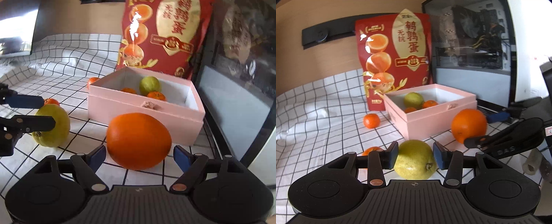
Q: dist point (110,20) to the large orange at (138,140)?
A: 0.492 m.
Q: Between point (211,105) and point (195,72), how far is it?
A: 0.171 m.
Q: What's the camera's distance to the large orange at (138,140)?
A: 0.134 m.
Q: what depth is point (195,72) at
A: 0.398 m.
